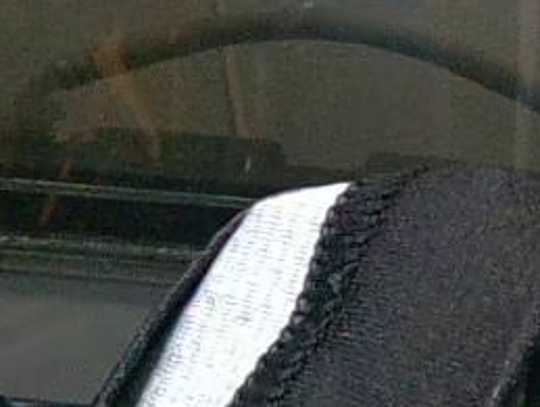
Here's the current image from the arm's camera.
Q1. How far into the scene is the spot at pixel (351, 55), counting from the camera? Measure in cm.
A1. 35.3 centimeters

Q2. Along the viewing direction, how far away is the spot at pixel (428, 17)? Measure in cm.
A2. 33.6 centimeters

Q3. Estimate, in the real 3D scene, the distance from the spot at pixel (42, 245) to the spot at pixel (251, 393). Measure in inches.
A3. 13.1 inches

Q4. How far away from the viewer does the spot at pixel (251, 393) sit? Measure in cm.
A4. 7.4 centimeters

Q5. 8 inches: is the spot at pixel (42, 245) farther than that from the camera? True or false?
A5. true

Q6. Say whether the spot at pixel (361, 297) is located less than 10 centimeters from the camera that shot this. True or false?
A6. true

